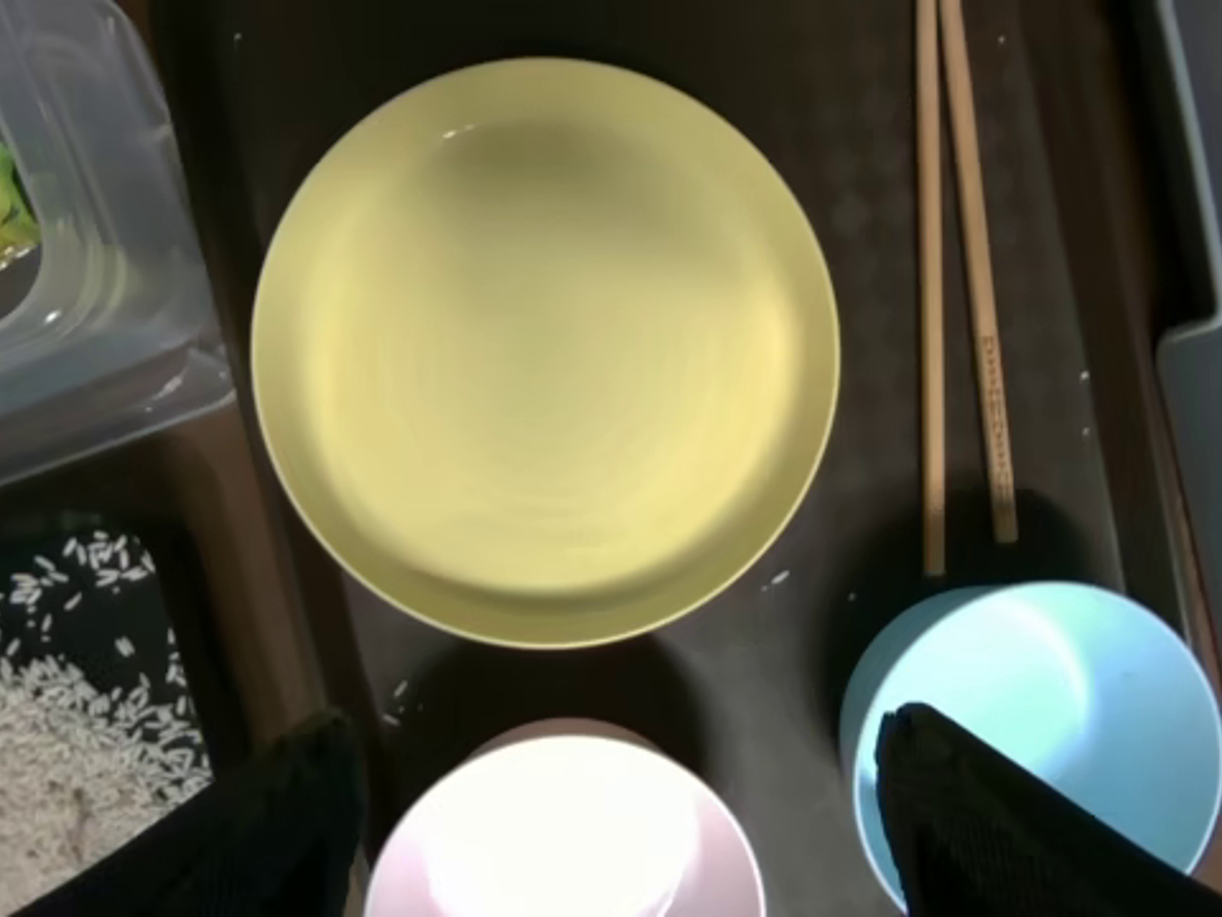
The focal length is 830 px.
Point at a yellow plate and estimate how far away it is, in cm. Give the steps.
Location: (546, 342)
Opposite edges: (544, 59), (544, 645)
Size in pixels = 645 - 59 = 586 px
Physical size ≈ 18.6 cm
Distance from the camera = focal length × physical size / size in pixels = 830 × 18.6 / 586 = 26.3 cm
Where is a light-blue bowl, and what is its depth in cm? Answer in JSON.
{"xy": [1045, 661], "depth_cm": 29.0}
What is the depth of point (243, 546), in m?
0.275
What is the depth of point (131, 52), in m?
0.256
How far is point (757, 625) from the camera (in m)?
0.289
